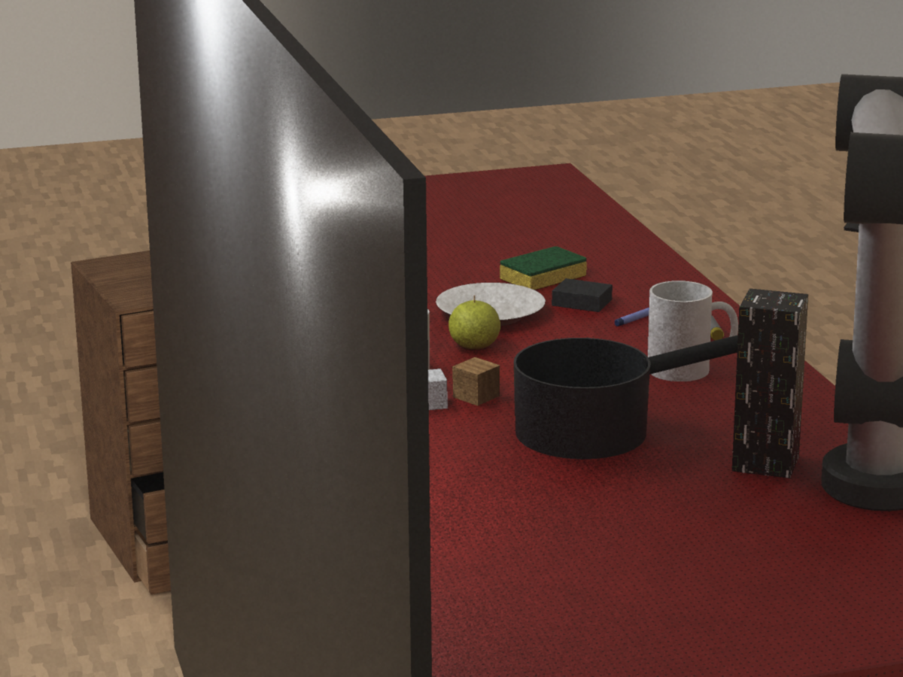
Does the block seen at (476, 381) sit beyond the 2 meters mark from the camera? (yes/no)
Yes
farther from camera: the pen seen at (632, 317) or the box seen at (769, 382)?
The pen, it's more distant.
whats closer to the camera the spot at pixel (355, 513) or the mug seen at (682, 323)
The spot at pixel (355, 513), I think.
